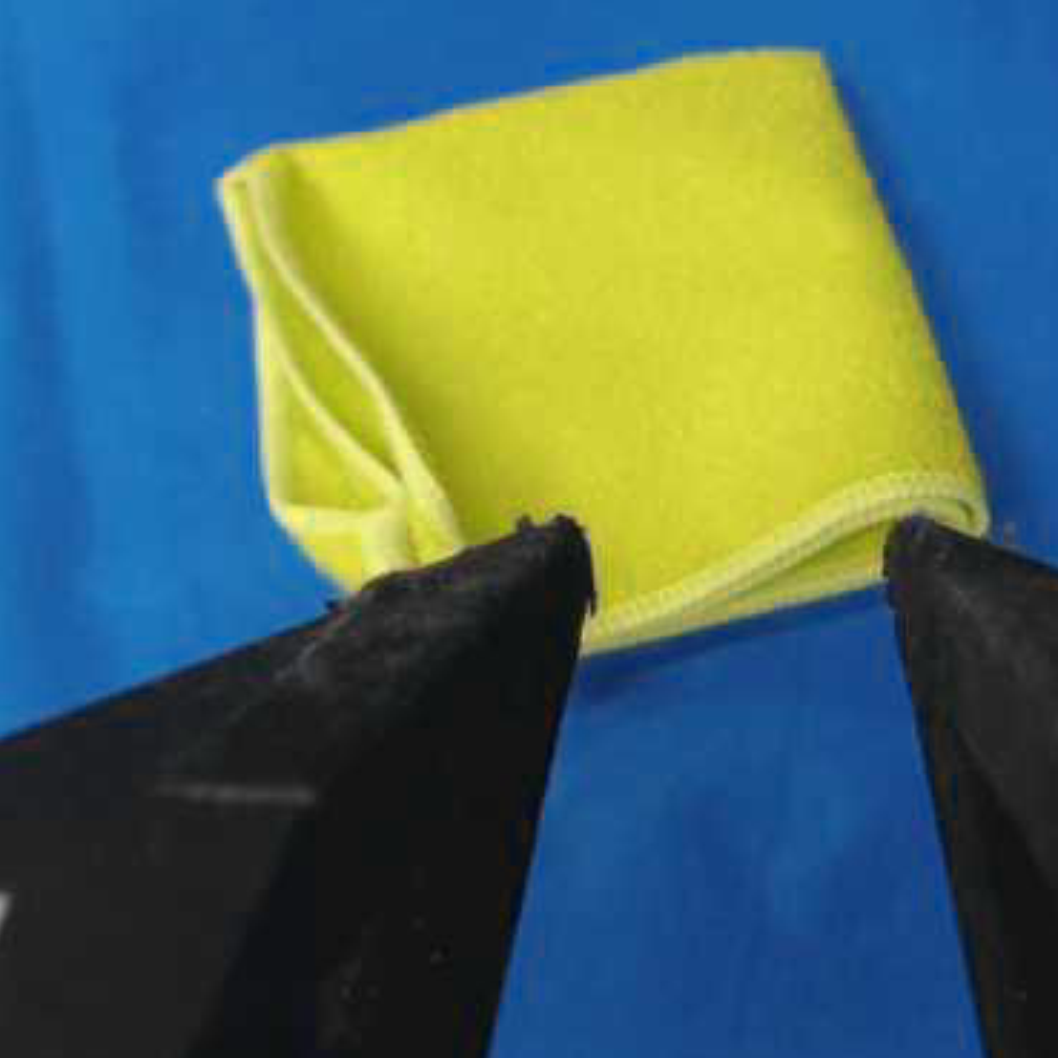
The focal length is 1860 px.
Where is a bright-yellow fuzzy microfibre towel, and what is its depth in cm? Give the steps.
Pixel: (617, 302)
Endpoints: (261, 436), (914, 295)
Size in pixels = √((914 - 261)² + (436 - 295)²) = 668 px
True size ≈ 14.2 cm
Depth = focal length × true size / size in pixels = 1860 × 14.2 / 668 = 39.5 cm
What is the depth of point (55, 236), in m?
0.463
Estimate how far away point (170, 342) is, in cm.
43.7
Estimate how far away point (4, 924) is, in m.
0.077
